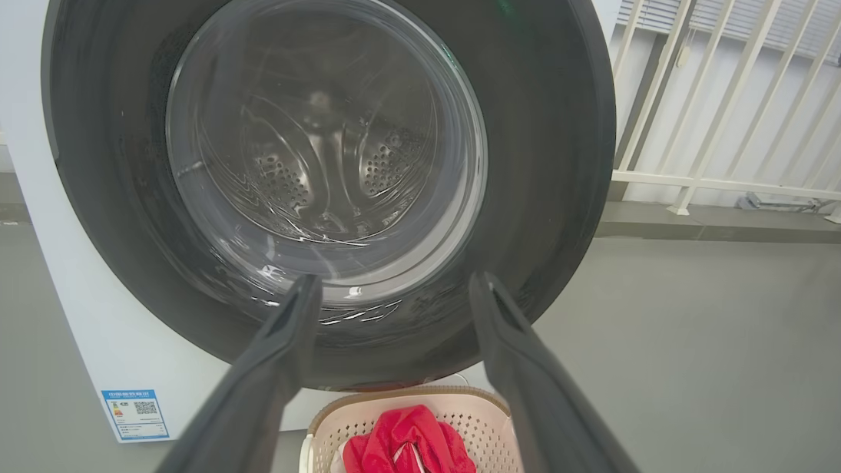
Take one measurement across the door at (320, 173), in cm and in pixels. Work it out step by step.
True size ≈ 46.8 cm
Opposite edges: (58, 173), (610, 173)
Size in pixels = 610 - 58 = 552 px
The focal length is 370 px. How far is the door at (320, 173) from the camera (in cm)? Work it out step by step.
Distance from the camera = focal length × true size / size in pixels = 370 × 46.8 / 552 = 31.4 cm
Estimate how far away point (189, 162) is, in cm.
38.3
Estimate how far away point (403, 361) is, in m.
0.413
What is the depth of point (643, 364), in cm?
81.7
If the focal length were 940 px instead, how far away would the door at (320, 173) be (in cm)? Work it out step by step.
Distance from the camera = focal length × true size / size in pixels = 940 × 46.8 / 552 = 79.7 cm
